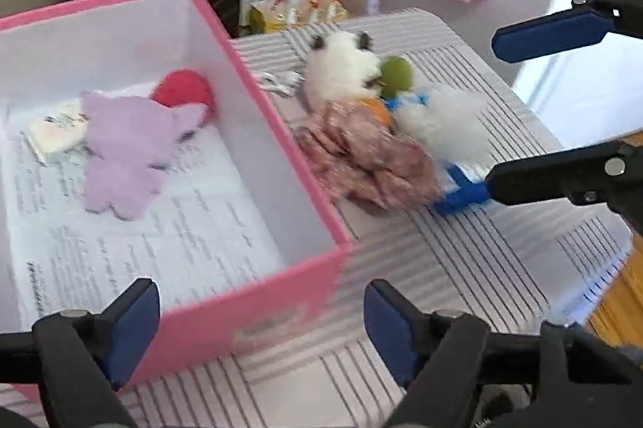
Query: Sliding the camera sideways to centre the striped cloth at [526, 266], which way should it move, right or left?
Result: right
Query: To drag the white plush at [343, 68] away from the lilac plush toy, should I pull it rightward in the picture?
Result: yes
